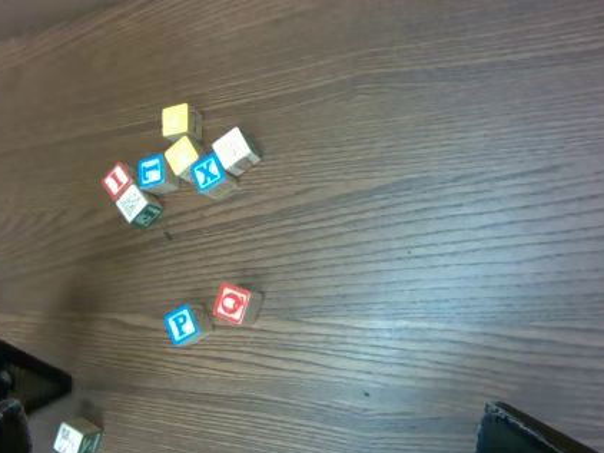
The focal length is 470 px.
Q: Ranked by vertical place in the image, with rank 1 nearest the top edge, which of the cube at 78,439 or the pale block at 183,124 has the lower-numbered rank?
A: The pale block.
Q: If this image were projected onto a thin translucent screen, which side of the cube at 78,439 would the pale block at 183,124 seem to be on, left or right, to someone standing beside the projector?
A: Right.
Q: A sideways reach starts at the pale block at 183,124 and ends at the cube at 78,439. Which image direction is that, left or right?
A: Left.
